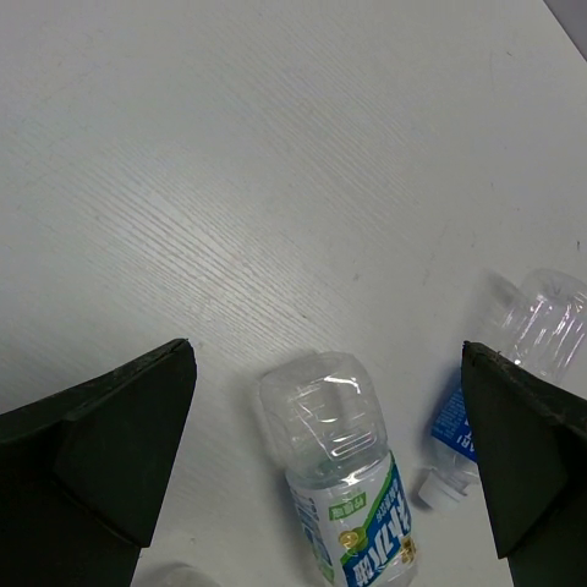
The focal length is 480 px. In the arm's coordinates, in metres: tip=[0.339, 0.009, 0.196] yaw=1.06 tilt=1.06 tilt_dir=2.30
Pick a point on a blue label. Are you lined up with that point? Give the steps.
Blue label: at (385, 526)
Where the gripper would land, going straight down: (194, 345)
Offset right in the picture ~ 0.105 m
Offset up in the picture ~ -0.111 m
Picture right, in the arm's axes = (cos(yaw), sin(yaw)) = (cos(1.06), sin(1.06)) = (0.489, 0.872)
Picture up, in the arm's axes = (-sin(yaw), cos(yaw)) = (-0.872, 0.489)
Move = offset right * picture right + offset up * picture up = 0.105 * (0.489, 0.872) + (-0.111) * (-0.872, 0.489) = (0.148, 0.037) m
New position = tip + move = (0.339, 0.009) + (0.148, 0.037) = (0.487, 0.046) m
Length of the move = sqrt(0.148**2 + 0.037**2) = 0.153 m
Lined up (within 0.02 m)? 0.153 >= 0.02, so no
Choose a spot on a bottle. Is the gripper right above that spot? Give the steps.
Bottle: at (321, 406)
Where the gripper would land, going straight down: (194, 345)
Offset right in the picture ~ 0.062 m
Offset up in the picture ~ -0.035 m
Picture right, in the arm's axes = (cos(yaw), sin(yaw)) = (cos(1.06), sin(1.06)) = (0.489, 0.872)
Picture up, in the arm's axes = (-sin(yaw), cos(yaw)) = (-0.872, 0.489)
Move = offset right * picture right + offset up * picture up = 0.062 * (0.489, 0.872) + (-0.035) * (-0.872, 0.489) = (0.061, 0.037) m
New position = tip + move = (0.339, 0.009) + (0.061, 0.037) = (0.400, 0.046) m
Length of the move = sqrt(0.061**2 + 0.037**2) = 0.071 m
Lined up (within 0.02 m)? 0.071 >= 0.02, so no
